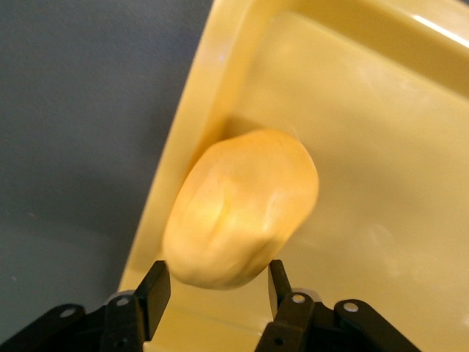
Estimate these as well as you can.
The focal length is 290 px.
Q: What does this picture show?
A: It shows a black two-fingered gripper at a rounded yellow-orange object in a yellow tray on a dark grey surface.
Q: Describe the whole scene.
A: A smooth, lumpy yellow-orange object sits in a shallow yellow tray, close to its side. Two black gripper fingers reach in from the bottom edge on either side of the object's lower end. A plain dark grey surface fills the left of the view.
Q: Depth of the lumpy yellow-orange toy potato located at (242, 208) from the viewer? Measure in centimetres. Return JSON.
A: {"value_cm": 12}
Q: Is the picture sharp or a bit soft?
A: A bit soft and grainy
Q: The lumpy yellow-orange toy potato located at (242, 208) — how long is it? Measure in centimetres. Return JSON.
A: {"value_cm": 9}
